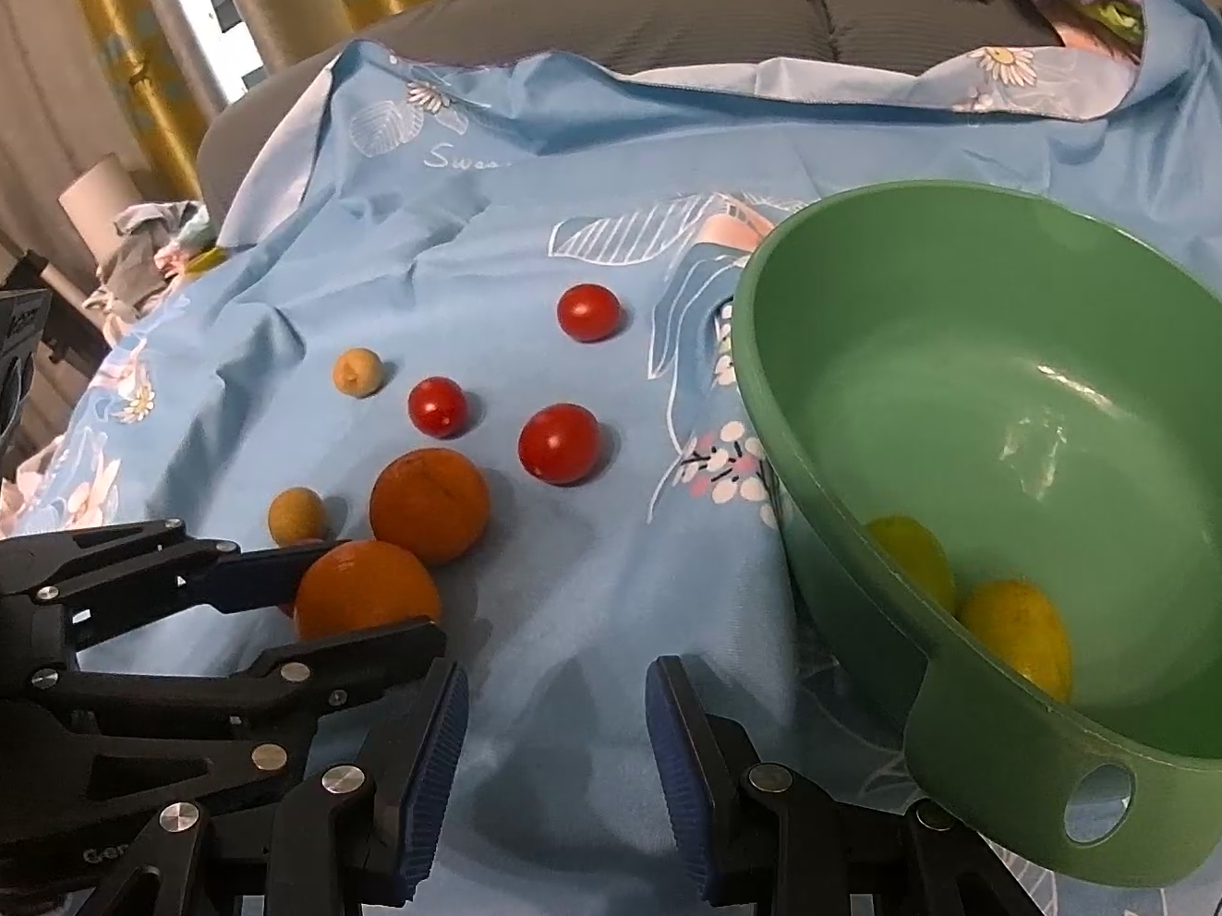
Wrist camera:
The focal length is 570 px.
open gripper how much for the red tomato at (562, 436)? Approximately 28 mm.
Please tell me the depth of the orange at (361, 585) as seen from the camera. Approximately 155 mm.
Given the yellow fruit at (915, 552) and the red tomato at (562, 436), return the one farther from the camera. The red tomato.
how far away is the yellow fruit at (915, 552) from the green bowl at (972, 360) Approximately 108 mm.
